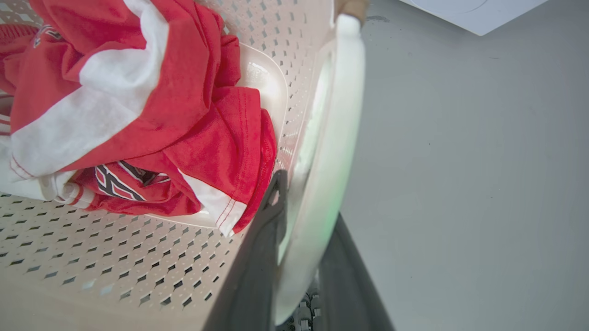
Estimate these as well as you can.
distance camera to the spot at pixel (x=444, y=47) ... 15in
camera depth of the spot at pixel (x=499, y=298) ... 16in
closest between the spot at pixel (x=137, y=214) and the spot at pixel (x=108, y=34) ... the spot at pixel (x=108, y=34)
camera depth of the spot at pixel (x=539, y=245) ... 16in
distance from camera to the spot at pixel (x=481, y=235) ... 16in
range to the spot at pixel (x=243, y=22) ... 9in
